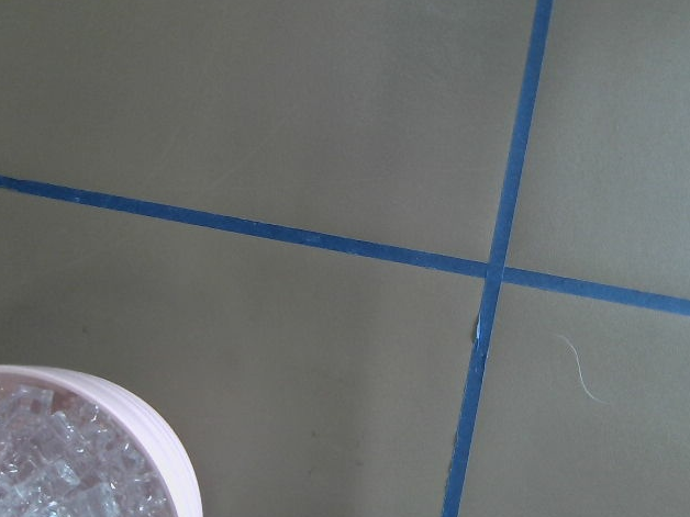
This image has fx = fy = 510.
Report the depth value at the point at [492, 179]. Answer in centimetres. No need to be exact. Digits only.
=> 33
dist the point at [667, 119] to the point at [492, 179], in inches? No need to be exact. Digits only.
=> 5
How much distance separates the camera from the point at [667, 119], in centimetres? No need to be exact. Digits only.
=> 32
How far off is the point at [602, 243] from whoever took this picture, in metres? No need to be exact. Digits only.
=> 0.33
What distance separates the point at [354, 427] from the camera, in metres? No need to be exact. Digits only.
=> 0.34
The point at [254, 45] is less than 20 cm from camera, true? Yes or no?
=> No
